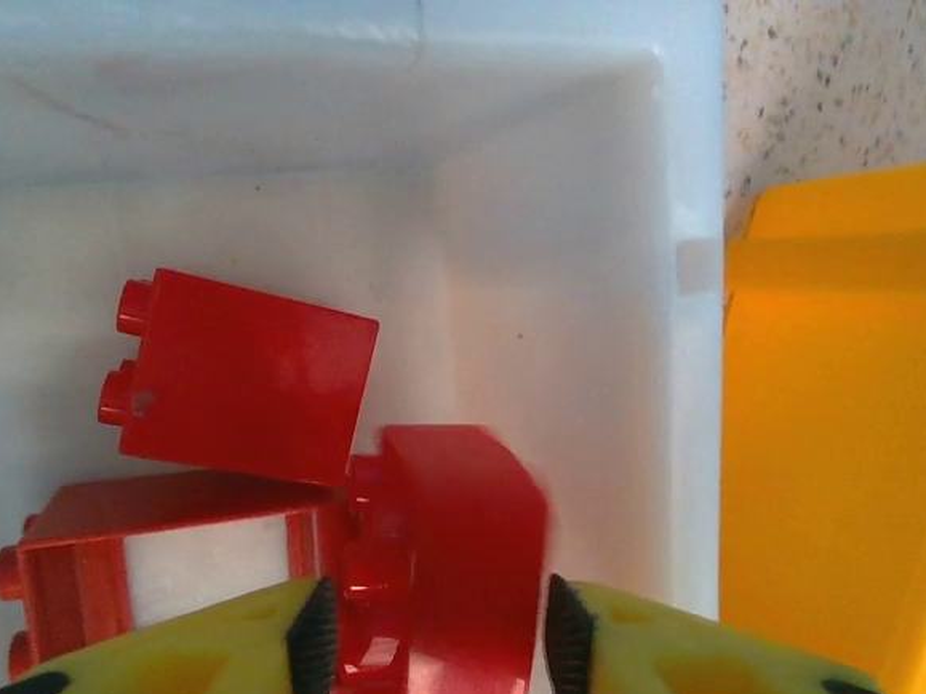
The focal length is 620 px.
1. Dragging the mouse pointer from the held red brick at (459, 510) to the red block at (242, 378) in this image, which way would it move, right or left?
left
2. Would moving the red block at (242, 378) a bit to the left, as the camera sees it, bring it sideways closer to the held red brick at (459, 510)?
no
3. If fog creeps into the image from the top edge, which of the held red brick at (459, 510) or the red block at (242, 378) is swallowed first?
the red block
